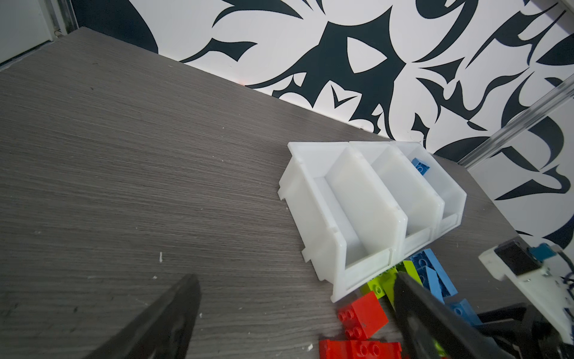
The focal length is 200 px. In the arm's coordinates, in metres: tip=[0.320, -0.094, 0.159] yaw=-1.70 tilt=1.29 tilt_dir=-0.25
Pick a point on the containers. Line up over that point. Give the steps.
Containers: at (313, 223)
Where the gripper would land: (231, 341)
Gap right in the image ≈ 0.068 m
Gap up in the image ≈ 0.104 m
Image right, in the arm's axes = (cos(yaw), sin(yaw)) = (cos(-1.70), sin(-1.70)) = (-0.129, -0.992)
Image up, in the arm's axes = (-sin(yaw), cos(yaw)) = (0.992, -0.129)
Move = gap right × image right + gap up × image up = 0.068 × (-0.129, -0.992) + 0.104 × (0.992, -0.129) = (0.094, -0.081) m
New position = tip + move = (0.320, -0.094) + (0.094, -0.081) = (0.414, -0.175) m
Length of the move = √(0.094² + (-0.081)²) = 0.124 m
Lined up before moving (within 0.02 m)? 0.124 ≥ 0.02, so no
